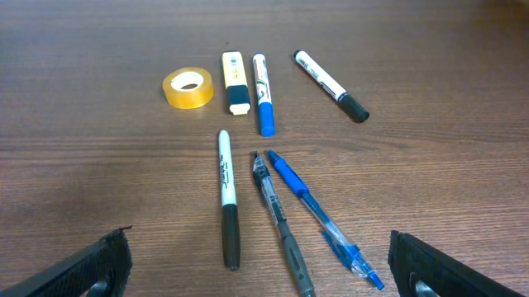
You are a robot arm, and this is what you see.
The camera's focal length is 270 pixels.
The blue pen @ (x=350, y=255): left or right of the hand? right
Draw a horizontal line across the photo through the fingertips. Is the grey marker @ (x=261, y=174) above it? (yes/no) yes
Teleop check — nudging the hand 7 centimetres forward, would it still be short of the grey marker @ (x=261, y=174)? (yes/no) yes
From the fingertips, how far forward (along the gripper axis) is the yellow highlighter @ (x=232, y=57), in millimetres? 290 millimetres
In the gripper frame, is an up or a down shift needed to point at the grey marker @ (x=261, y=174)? down
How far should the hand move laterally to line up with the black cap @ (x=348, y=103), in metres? 0.094 metres to the right
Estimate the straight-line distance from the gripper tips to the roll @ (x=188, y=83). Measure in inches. 10.0 inches
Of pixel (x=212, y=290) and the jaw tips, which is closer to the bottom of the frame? pixel (x=212, y=290)
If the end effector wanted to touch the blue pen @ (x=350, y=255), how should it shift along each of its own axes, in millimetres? 64 millimetres to the right, then 83 millimetres down, then 74 millimetres forward
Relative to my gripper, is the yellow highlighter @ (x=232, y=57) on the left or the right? left
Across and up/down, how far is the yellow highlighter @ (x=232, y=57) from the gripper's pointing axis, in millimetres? 40 millimetres to the left, then 34 millimetres up
